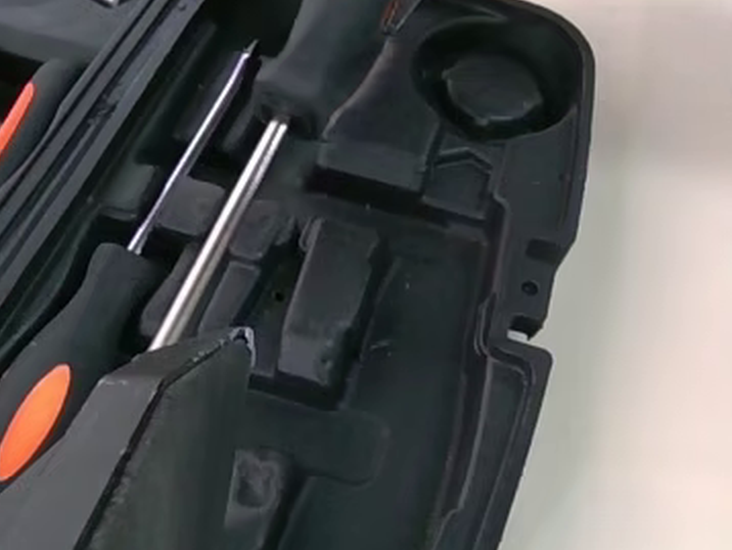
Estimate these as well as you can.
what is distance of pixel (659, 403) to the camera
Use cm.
23.0 cm
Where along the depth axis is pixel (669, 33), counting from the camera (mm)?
325 mm
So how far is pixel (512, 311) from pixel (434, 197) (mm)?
57 mm
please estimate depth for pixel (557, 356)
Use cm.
23.8 cm
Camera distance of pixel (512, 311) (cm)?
21.1 cm
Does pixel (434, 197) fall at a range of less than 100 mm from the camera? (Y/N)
N
